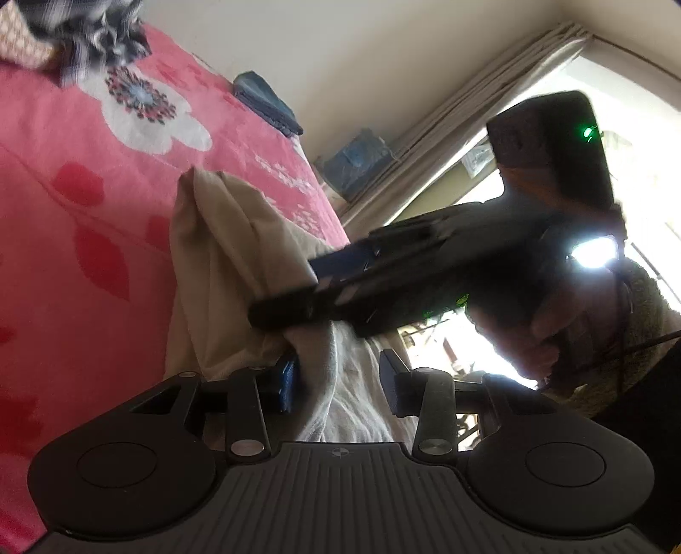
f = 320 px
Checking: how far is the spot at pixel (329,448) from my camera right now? 6.5 cm
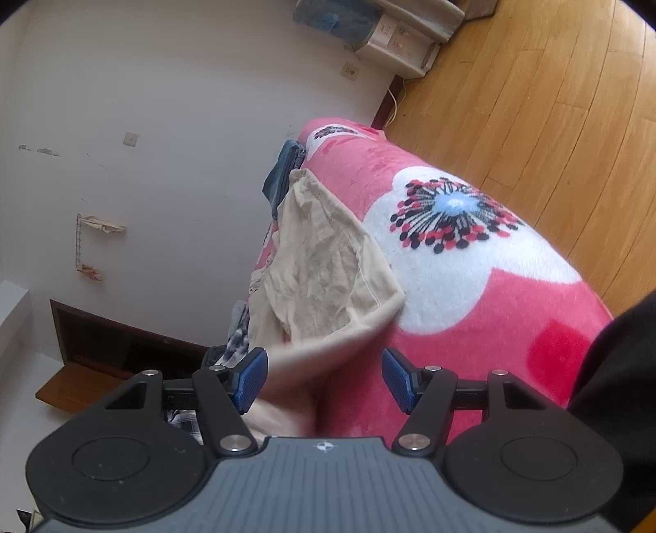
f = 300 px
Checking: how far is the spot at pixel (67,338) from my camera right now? 201.8 cm
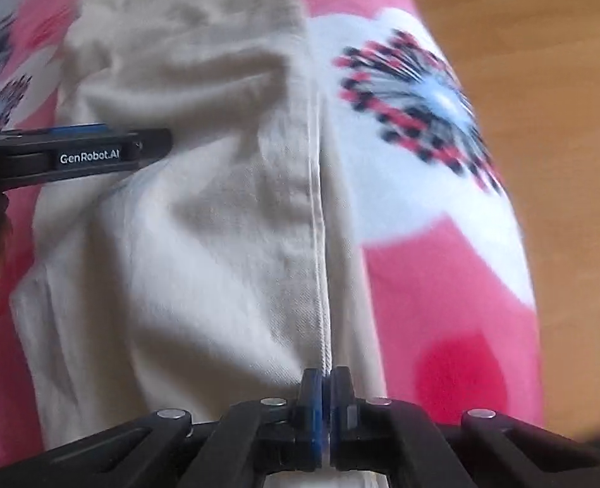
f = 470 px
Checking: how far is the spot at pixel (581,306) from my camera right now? 61.9 cm
